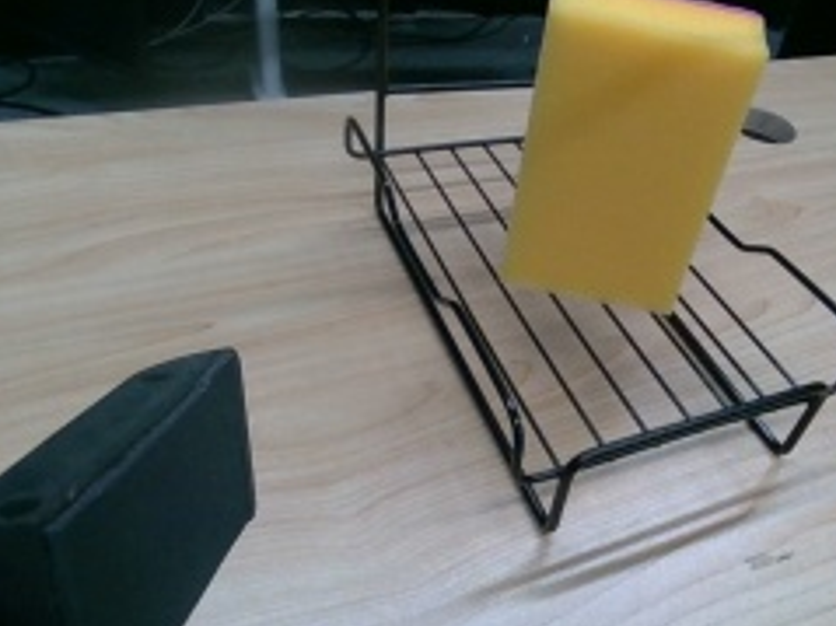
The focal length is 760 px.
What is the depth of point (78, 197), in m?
0.35
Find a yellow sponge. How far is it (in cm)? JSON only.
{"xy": [652, 54], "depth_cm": 23.4}
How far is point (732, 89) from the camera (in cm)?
23.8
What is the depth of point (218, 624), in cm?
22.4
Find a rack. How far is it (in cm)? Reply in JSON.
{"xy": [599, 382], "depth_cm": 31.8}
